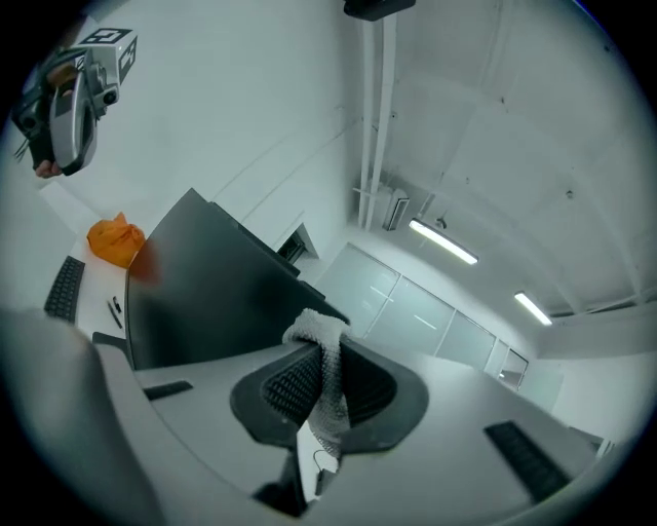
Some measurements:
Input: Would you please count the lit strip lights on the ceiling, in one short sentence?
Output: There are two lit strip lights on the ceiling.
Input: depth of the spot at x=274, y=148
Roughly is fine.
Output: 40 inches
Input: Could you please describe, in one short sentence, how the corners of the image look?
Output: The corners are blacked out by the rounded edge of the wide-angle view.
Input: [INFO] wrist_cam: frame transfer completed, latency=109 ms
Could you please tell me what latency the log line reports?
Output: 109 ms
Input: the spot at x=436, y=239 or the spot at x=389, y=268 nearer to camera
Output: The spot at x=436, y=239
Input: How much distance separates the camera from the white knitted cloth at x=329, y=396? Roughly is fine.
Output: 4 inches
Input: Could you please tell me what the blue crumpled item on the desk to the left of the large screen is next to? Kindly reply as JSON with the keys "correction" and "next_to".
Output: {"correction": "The crumpled item is orange, not blue.", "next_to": "the large dark screen"}
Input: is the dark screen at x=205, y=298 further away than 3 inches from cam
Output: Yes
